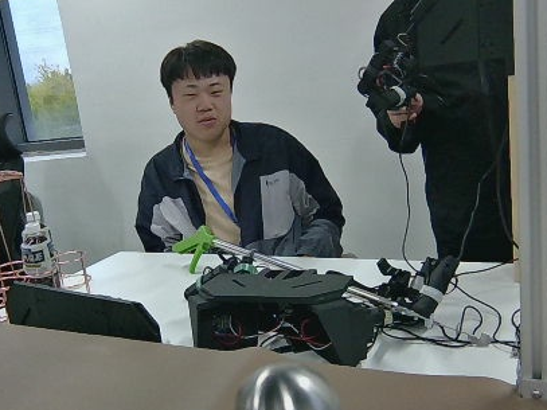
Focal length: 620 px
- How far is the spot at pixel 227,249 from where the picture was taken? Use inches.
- 55.7 in
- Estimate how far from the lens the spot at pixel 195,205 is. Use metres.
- 1.775 m
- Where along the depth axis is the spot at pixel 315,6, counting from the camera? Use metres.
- 2.593 m
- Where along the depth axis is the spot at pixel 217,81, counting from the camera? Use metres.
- 1.704 m
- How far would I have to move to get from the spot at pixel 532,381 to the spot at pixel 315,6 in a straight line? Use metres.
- 2.196 m
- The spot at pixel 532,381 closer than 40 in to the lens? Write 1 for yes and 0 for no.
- 1
